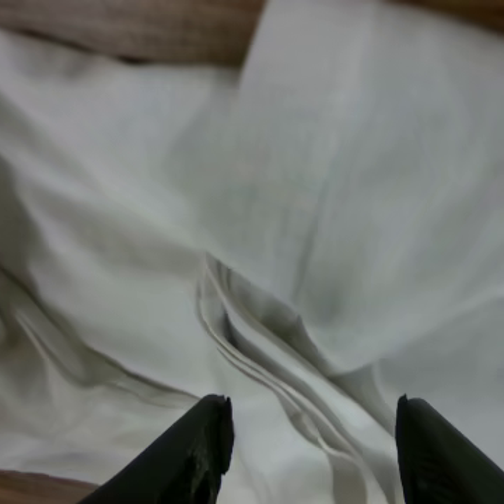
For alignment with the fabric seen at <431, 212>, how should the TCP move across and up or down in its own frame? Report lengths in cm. Right: 3.2 centimetres and up: 2.9 centimetres.
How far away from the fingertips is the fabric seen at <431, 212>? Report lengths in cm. 6.2 centimetres.
